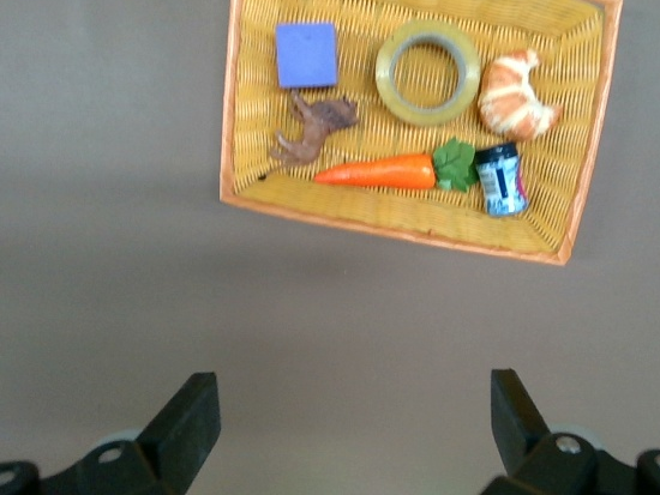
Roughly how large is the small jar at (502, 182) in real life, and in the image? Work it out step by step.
Physical size ≈ 7.6 cm
Edge pixels: (494, 148), (510, 214)
Apparent size = √((510 - 494)² + (214 - 148)²) = 68 px
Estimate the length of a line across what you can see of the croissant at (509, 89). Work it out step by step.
Physical size ≈ 9.6 cm
Edge pixels: (496, 58), (532, 138)
Apparent size = √((532 - 496)² + (138 - 58)²) = 88 px
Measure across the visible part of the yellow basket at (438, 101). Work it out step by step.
Physical size ≈ 39.5 cm
Edge pixels: (227, 64), (600, 130)
Apparent size = √((600 - 227)² + (130 - 64)²) = 379 px
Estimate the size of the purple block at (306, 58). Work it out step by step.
Physical size ≈ 6.3 cm
Edge pixels: (305, 23), (307, 86)
Apparent size = √((307 - 305)² + (86 - 23)²) = 63 px
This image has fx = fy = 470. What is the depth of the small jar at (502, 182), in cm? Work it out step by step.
Distance from the camera = focal length × physical size / apparent size = 470 × 7.6 / 68 = 52.5 cm
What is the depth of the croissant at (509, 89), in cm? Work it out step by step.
Distance from the camera = focal length × physical size / apparent size = 470 × 9.6 / 88 = 51.3 cm
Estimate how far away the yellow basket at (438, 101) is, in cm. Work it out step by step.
Distance from the camera = focal length × physical size / apparent size = 470 × 39.5 / 379 = 49.0 cm
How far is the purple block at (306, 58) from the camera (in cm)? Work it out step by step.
Distance from the camera = focal length × physical size / apparent size = 470 × 6.3 / 63 = 47.0 cm
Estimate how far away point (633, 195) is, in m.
0.55
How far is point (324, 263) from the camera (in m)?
0.57
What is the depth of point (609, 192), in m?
0.55
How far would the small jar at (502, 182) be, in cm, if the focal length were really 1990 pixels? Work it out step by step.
Distance from the camera = focal length × physical size / apparent size = 1990 × 7.6 / 68 = 222.4 cm
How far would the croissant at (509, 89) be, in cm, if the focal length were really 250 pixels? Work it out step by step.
Distance from the camera = focal length × physical size / apparent size = 250 × 9.6 / 88 = 27.3 cm
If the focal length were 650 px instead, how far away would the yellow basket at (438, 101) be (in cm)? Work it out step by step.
Distance from the camera = focal length × physical size / apparent size = 650 × 39.5 / 379 = 67.7 cm
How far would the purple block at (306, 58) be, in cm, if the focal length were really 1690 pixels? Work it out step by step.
Distance from the camera = focal length × physical size / apparent size = 1690 × 6.3 / 63 = 169.0 cm
